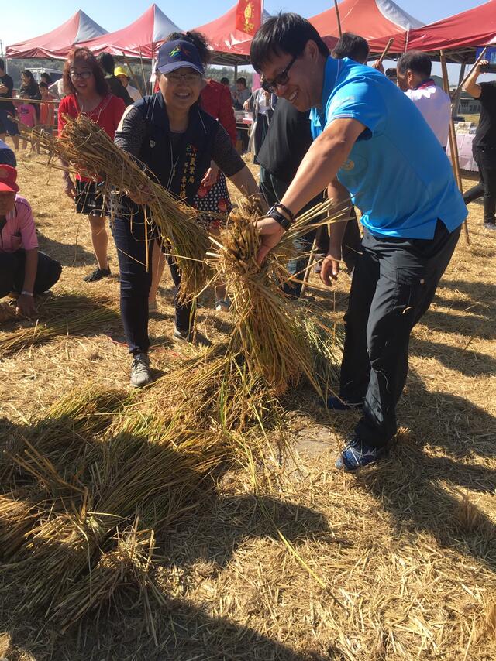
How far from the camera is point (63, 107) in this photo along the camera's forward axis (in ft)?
11.4

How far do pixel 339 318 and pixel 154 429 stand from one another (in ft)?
5.83

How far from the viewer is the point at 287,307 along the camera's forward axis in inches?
73.6

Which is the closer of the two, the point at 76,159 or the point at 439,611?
the point at 439,611

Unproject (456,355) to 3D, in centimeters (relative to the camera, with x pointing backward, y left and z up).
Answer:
(-315, -133, -16)

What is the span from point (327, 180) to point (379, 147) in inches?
10.6

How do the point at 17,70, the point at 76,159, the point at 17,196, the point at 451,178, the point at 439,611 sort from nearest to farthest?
the point at 439,611
the point at 451,178
the point at 76,159
the point at 17,196
the point at 17,70

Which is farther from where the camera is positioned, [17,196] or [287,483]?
[17,196]

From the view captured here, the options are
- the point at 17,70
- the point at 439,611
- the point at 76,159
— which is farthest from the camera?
the point at 17,70

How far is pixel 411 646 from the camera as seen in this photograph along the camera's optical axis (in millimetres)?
1431

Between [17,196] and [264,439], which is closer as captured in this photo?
[264,439]

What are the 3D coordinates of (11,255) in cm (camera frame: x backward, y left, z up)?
(-337, 162, 52)

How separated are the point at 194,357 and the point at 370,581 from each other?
1.46 metres

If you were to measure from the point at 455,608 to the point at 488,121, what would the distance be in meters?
5.33

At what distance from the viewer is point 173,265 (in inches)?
114

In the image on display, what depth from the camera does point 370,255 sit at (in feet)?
6.52

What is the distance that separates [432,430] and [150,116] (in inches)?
80.3

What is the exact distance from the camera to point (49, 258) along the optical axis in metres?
3.65

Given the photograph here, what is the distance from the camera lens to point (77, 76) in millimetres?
3299

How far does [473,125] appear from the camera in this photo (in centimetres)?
1110

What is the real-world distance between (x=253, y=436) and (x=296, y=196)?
45.8 inches

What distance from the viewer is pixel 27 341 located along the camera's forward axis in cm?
308

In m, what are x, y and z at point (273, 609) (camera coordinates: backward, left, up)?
(-1.53, -0.08, -0.87)
